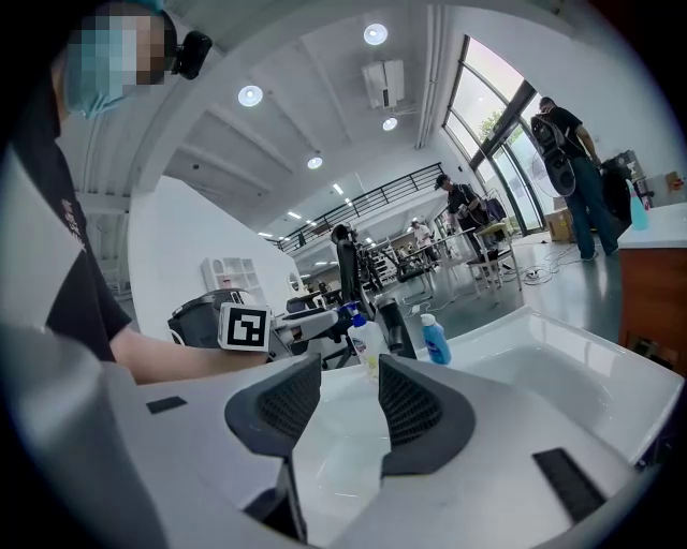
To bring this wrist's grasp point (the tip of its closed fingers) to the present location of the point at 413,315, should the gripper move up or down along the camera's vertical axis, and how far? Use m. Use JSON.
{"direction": "down", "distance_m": 0.438}

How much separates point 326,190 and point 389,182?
114.66 inches

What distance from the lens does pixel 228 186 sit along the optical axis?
16.240 ft

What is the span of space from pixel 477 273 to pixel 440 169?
207.89 inches

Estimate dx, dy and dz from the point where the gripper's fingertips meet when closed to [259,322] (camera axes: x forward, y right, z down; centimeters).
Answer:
(10.4, -11.8, 1.3)

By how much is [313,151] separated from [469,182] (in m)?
5.712

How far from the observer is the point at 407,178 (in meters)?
5.593

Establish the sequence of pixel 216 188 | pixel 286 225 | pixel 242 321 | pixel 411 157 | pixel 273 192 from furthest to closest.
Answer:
pixel 286 225, pixel 273 192, pixel 411 157, pixel 216 188, pixel 242 321

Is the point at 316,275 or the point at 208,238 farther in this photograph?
the point at 316,275

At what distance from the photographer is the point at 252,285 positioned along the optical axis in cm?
289.1

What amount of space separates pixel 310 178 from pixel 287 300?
5.339 metres

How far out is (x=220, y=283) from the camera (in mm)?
2206

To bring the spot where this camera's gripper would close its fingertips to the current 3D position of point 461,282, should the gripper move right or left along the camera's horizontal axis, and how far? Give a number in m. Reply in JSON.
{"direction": "right", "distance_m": 1.844}

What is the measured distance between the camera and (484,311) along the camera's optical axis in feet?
3.912

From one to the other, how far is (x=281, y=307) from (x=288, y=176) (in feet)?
18.805

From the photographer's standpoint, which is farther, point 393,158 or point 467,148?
point 393,158

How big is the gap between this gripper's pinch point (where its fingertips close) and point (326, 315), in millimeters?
185

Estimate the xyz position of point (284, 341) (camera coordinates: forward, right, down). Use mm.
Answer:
(238, -98, 104)

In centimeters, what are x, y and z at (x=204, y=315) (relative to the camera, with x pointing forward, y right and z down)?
(102.9, -113.6, 31.7)

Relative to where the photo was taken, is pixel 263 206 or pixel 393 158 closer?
pixel 393 158

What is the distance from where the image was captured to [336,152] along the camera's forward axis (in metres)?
5.755

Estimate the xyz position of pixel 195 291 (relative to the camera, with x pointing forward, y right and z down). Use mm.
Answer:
(1908, -2267, 225)

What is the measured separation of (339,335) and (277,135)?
20.922ft

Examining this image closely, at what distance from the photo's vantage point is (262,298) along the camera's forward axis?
3.022 metres

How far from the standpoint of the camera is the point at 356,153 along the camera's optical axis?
18.699ft

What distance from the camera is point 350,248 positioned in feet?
4.123

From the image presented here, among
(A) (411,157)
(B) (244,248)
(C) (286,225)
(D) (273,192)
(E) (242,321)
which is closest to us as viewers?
(E) (242,321)
